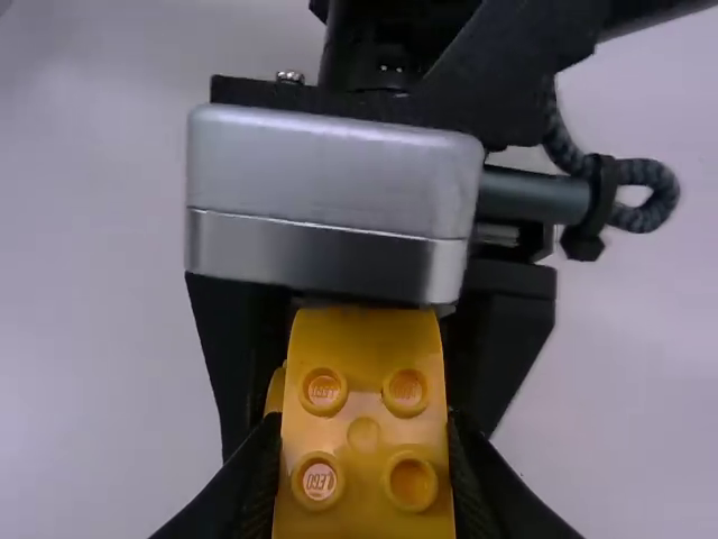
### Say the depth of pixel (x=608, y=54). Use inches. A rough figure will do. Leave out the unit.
12

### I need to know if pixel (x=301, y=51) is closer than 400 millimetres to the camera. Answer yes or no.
yes

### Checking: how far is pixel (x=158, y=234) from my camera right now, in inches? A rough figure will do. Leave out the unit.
8

